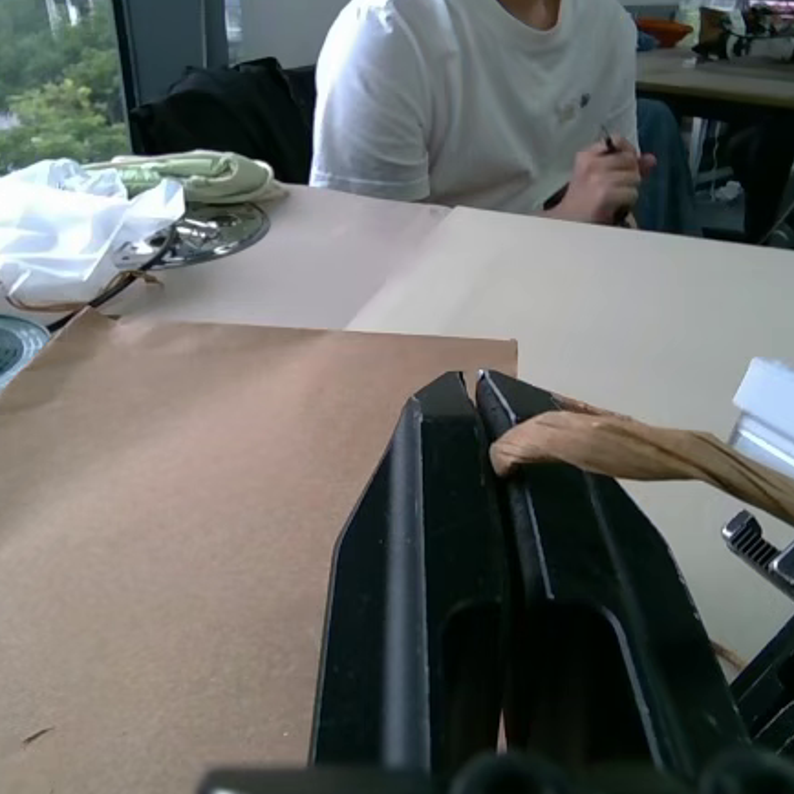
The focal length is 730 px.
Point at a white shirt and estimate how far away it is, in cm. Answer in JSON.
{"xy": [472, 64], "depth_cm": 80.5}
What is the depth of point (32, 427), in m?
0.184
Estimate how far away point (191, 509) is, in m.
0.158
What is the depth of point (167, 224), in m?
0.523
